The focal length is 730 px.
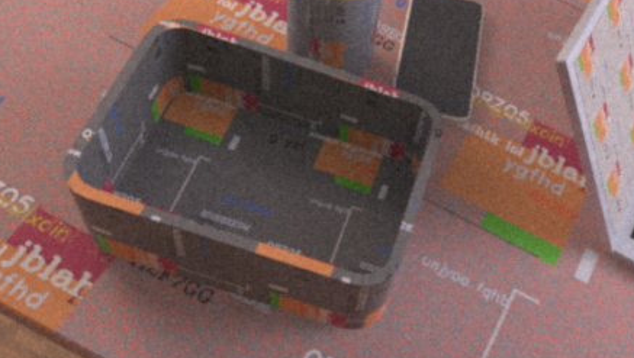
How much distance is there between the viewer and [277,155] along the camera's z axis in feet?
1.953

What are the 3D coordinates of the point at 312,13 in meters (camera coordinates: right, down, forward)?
(-0.002, -0.125, 0.569)

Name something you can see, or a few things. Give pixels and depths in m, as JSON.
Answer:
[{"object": "phone", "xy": [441, 52], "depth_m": 0.661}, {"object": "bin", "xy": [256, 173], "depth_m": 0.585}]

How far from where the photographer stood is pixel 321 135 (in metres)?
0.609

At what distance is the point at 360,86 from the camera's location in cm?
54.5

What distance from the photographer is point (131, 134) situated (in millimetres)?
565

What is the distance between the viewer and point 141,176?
1.895 feet

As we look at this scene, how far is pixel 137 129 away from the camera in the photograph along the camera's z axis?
57.2 centimetres

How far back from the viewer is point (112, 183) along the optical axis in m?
0.559

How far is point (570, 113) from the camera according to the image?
47.9 cm
